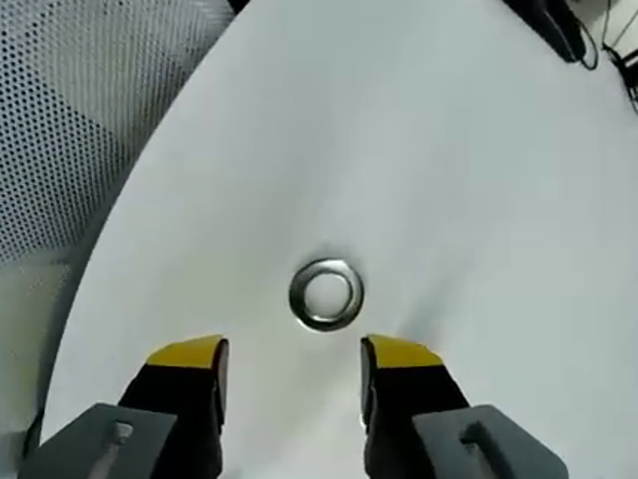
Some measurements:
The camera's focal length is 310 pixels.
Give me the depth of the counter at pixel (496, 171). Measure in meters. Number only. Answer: 0.163
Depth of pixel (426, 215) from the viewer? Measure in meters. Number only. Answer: 0.158
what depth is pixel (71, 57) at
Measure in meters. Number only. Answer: 0.102
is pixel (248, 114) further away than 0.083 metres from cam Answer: Yes.
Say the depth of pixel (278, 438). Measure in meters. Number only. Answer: 0.149
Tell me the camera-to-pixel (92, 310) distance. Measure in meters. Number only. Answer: 0.139
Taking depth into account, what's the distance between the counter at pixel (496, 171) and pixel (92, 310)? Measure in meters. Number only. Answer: 0.246
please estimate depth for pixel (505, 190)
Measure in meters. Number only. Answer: 0.164
